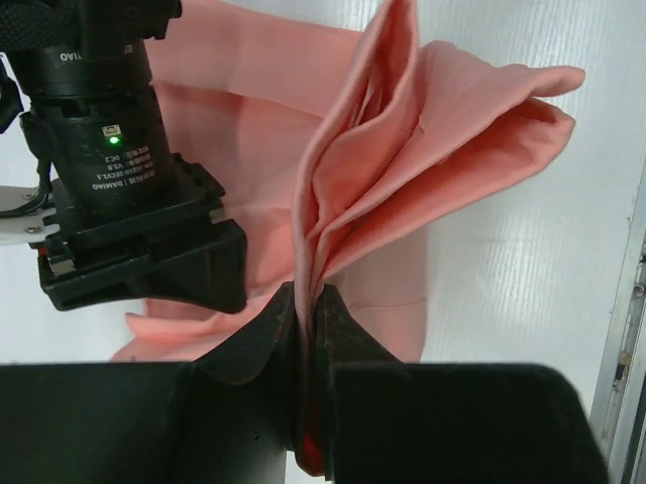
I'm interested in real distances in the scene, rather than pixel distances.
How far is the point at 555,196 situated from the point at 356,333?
22.7cm

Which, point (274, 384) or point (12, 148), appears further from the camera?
point (12, 148)

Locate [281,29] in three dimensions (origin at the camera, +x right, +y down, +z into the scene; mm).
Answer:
(-29, -143, 256)

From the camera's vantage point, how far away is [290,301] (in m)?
0.119

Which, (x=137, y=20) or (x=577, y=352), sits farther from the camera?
(x=577, y=352)

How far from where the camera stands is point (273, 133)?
10.89 inches

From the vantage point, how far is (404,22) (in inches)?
6.72

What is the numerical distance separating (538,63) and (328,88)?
136 millimetres

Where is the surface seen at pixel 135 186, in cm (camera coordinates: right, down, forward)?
(-9.3, -3.0, 19.2)

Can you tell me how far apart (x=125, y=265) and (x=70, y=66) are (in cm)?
8.9

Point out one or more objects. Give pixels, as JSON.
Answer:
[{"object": "salmon-pink skirt", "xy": [404, 131]}]

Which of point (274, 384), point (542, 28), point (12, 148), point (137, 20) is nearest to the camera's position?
point (274, 384)

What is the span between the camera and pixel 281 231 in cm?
26.6

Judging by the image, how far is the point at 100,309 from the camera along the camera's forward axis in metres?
0.335

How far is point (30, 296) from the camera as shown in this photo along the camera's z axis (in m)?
0.347

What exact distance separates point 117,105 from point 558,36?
0.261 metres

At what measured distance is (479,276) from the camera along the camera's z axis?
27.6cm

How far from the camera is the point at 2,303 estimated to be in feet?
1.160
